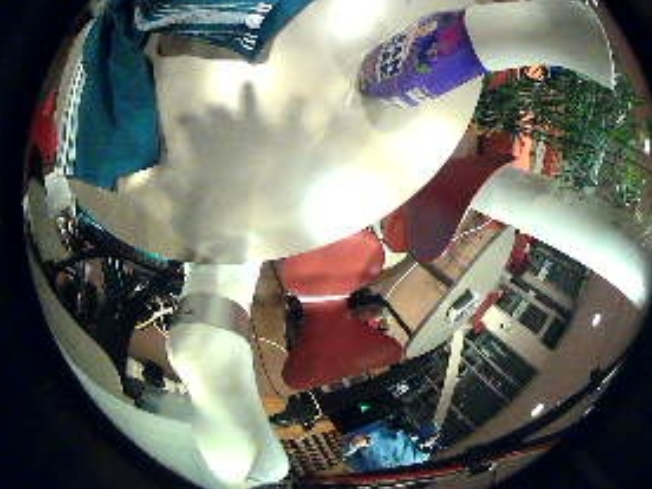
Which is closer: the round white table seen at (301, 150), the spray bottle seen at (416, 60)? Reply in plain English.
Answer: Looking at the round white table seen at (301, 150) and the spray bottle seen at (416, 60), what sits nearer the lens is the spray bottle.
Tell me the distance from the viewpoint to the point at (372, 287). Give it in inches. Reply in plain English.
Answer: The depth of the point at (372, 287) is 89.1 in.
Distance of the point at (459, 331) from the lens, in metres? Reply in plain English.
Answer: The camera is separated from the point at (459, 331) by 2.300 m.
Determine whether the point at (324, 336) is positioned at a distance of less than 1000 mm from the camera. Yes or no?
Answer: yes
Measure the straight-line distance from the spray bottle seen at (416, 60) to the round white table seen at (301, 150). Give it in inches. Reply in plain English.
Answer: Between the spray bottle seen at (416, 60) and the round white table seen at (301, 150), the distance is 5.8 in.
